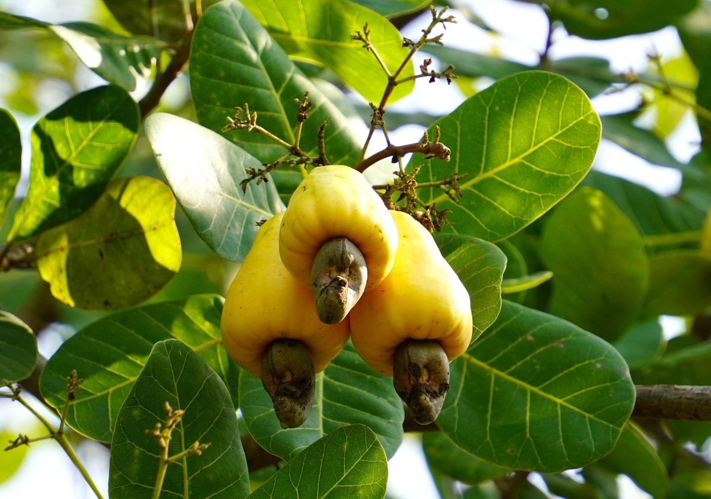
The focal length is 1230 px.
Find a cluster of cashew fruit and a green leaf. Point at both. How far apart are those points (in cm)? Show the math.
Cluster of cashew fruit: pixel (345, 298), depth ≈ 41.3 cm
Green leaf: pixel (128, 356), depth ≈ 56.0 cm
Gap across the image ≈ 10.6 cm
Depth gap = 56.0 − 41.3 = 14.7 cm
Total distance = √(gap across the image² + depth gap²) = √(10.6² + 14.7²) = 18.1 cm
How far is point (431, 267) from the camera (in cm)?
44.2
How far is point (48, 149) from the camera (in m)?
0.602
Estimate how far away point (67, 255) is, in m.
0.622
